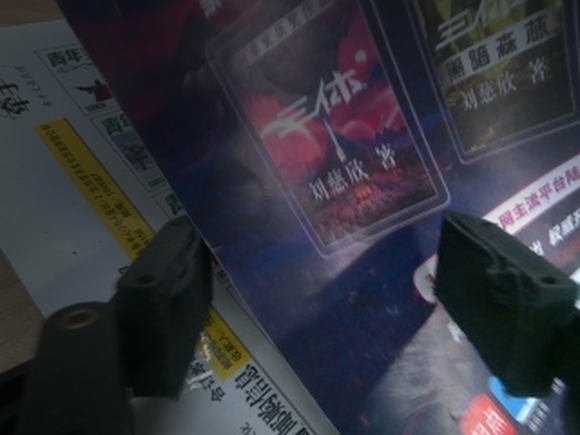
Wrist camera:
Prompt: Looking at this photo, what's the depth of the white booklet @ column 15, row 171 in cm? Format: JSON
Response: {"result_cm": 10.4}

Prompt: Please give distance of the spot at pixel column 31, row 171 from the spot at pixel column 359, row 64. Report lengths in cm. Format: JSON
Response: {"result_cm": 9.0}

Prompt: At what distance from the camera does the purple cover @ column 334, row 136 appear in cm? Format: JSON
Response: {"result_cm": 8.7}

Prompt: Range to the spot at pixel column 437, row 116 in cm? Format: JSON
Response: {"result_cm": 9.2}

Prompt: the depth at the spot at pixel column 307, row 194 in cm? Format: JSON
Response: {"result_cm": 8.9}

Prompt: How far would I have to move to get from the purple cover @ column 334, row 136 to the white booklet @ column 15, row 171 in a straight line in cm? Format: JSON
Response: {"result_cm": 8.5}

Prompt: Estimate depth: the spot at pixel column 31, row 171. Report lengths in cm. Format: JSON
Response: {"result_cm": 10.5}

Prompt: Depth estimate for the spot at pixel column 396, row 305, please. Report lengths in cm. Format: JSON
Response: {"result_cm": 9.6}

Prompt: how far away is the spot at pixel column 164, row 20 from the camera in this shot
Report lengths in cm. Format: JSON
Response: {"result_cm": 7.7}

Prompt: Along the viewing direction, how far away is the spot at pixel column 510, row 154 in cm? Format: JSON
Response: {"result_cm": 9.8}

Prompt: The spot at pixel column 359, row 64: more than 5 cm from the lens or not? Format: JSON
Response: {"result": true}

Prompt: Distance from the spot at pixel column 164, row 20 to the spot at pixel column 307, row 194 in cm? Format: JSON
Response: {"result_cm": 4.6}

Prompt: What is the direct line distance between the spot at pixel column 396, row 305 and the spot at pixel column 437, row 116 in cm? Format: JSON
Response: {"result_cm": 4.6}

